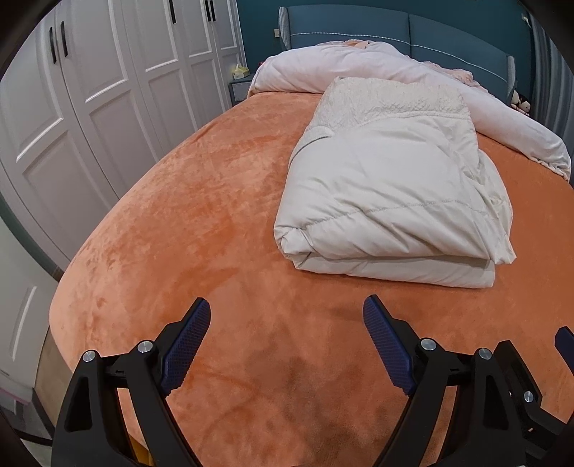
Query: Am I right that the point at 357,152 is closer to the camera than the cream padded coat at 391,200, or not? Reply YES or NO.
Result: NO
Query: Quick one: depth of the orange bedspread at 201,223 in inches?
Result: 11.6 in
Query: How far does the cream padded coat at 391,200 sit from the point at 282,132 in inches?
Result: 15.9 in
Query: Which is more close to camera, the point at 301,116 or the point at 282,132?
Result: The point at 282,132
